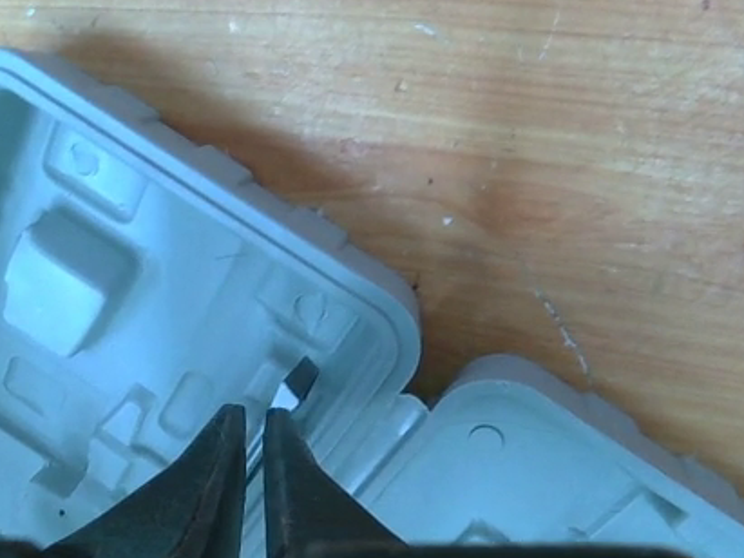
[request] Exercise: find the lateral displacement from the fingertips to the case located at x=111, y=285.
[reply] Left by 0.038 m
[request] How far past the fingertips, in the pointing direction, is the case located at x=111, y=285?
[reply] Approximately 0.045 m
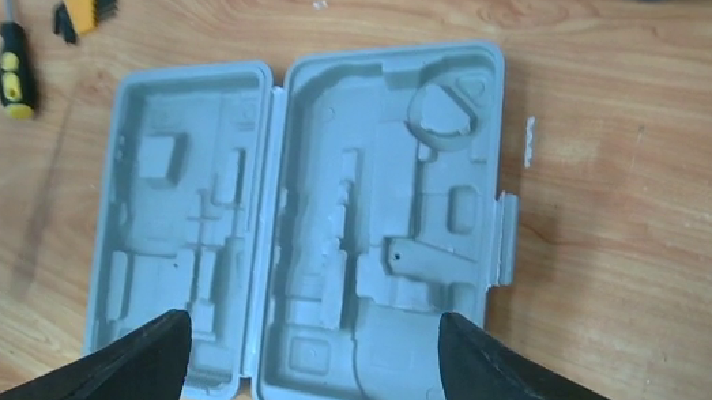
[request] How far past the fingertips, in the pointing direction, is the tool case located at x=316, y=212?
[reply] Approximately 0.135 m
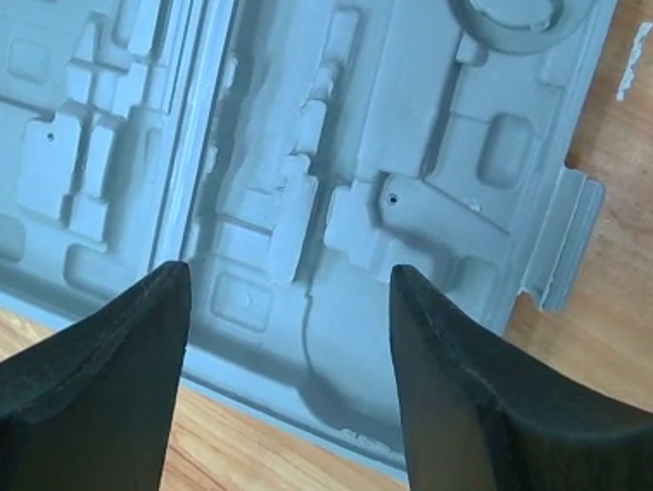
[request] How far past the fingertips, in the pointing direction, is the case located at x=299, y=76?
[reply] Approximately 0.108 m
